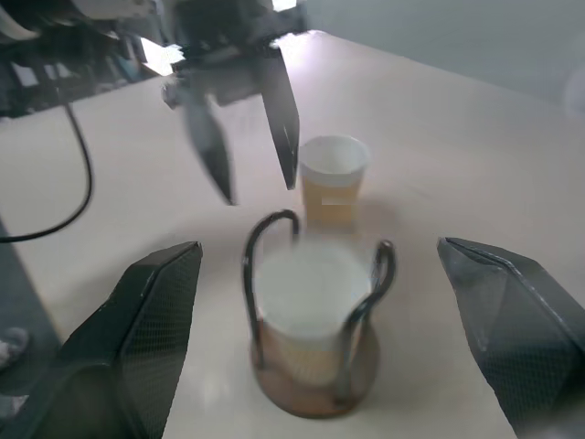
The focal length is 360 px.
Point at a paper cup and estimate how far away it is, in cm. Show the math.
Location: (324, 196)
Endpoints: (303, 181), (361, 181)
Apparent span = 361 - 303 = 58 px
Physical span ~ 5.6 cm
Distance = focal length * physical span / apparent span = 360 * 5.6 / 58 = 34.8 cm
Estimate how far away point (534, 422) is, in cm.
6.6
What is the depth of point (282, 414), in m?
0.258
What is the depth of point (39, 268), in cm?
36.1
